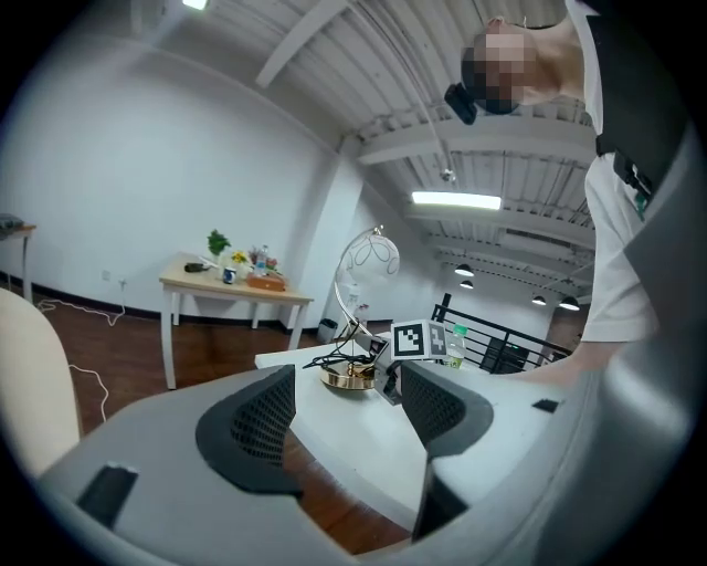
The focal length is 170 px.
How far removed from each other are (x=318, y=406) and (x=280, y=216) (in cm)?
206.6

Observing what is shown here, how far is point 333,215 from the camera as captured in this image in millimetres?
2163

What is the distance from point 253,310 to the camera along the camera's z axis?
192.9 cm

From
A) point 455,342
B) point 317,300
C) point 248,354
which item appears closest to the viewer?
point 455,342

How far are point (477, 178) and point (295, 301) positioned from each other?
10.204ft

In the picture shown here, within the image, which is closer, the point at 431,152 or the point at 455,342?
the point at 455,342

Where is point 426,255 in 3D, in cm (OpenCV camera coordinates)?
(286.6, -92.3, 580.9)

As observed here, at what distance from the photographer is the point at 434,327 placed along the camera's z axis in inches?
10.56

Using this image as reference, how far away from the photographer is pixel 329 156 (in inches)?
82.06

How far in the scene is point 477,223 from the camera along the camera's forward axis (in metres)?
2.733

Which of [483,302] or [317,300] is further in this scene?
[483,302]

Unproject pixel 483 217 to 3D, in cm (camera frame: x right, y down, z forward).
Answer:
(260.4, -123.9, 262.0)

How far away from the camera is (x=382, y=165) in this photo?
2622 millimetres

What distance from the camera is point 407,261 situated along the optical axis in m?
4.854

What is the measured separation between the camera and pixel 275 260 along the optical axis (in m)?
1.616

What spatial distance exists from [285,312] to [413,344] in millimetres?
2169

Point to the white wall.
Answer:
[167, 167]

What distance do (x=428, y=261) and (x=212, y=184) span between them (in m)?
6.340
